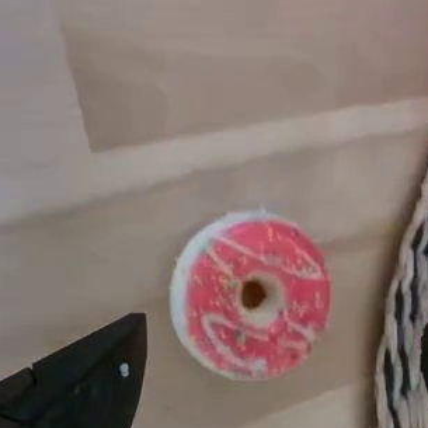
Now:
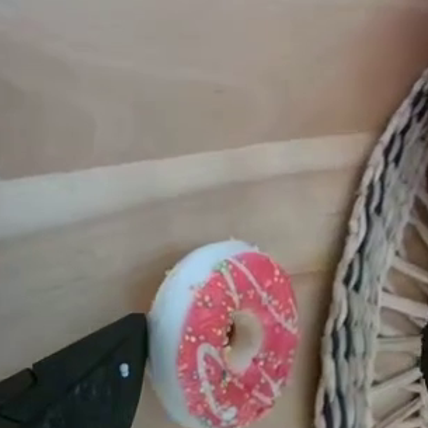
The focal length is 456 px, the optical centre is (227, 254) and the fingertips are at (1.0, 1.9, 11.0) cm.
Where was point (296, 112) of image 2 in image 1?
[366, 78]
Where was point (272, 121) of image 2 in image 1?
[340, 88]
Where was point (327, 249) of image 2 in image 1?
[398, 211]
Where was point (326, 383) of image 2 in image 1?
[387, 342]
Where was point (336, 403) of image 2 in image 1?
[397, 363]
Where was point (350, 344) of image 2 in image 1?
[416, 307]
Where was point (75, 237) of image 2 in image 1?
[151, 199]
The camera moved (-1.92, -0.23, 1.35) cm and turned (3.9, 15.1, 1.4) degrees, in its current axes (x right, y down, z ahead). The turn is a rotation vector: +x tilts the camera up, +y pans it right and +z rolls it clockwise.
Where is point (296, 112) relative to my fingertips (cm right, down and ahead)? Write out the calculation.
Match in image 1: (366, 78)
Lens distortion: small
With the camera's turn undone = (366, 78) rotated by (-3.9, -15.1, -1.4) degrees = (236, 118)
Shift in x = 236 - 296 = -60 px
Pixels from centre = 236 - 227 = 9 px
Depth = (focal length · move right - pixels from centre · move ahead) / shift = (456 · (-1.92) - 9 · 1.35) / (-60) = (-875.52 - 12.15) / (-60) = -887.67 / (-60) = 14.8 cm
Right of the camera = (x - centre x) · depth / focal length = (296 - 227) · 14.8 / 456 = 2.2 cm
Down from the camera = (y - centre y) · depth / focal length = (112 - 254) · 14.8 / 456 = -4.6 cm
From the fingertips = (right, down, depth) - fingertips = (2.2, -4.6, 14.8) - (1.0, 1.9, 11.0) = (1.2, -6.5, 3.8) cm
Between the fingers? no
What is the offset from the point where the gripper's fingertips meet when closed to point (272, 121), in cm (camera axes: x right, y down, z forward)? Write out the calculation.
Match in image 1: (340, 88)
Lens distortion: small
With the camera's turn undone = (340, 88) rotated by (-3.9, -15.1, -1.4) degrees = (213, 125)
Shift in x = 213 - 272 = -59 px
Pixels from centre = 213 - 227 = -14 px
Depth = (focal length · move right - pixels from centre · move ahead) / shift = (456 · (-1.92) - (-14) · 1.35) / (-59) = (-875.52 - (-18.9)) / (-59) = -856.62 / (-59) = 14.5 cm
Right of the camera = (x - centre x) · depth / focal length = (272 - 227) · 14.5 / 456 = 1.4 cm
Down from the camera = (y - centre y) · depth / focal length = (121 - 254) · 14.5 / 456 = -4.2 cm
From the fingertips = (right, down, depth) - fingertips = (1.4, -4.2, 14.5) - (1.0, 1.9, 11.0) = (0.4, -6.1, 3.5) cm
Between the fingers? no
